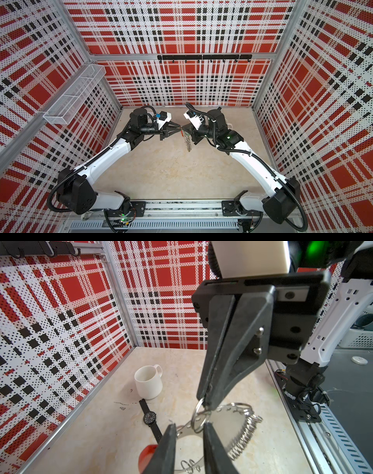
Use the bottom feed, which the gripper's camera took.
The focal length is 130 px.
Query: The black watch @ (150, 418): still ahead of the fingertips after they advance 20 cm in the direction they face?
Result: Yes.
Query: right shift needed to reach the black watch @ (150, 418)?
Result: No.
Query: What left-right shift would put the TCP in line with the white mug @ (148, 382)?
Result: 13.5 cm left.
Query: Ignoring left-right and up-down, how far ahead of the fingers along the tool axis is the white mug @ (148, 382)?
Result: Roughly 30.2 cm.
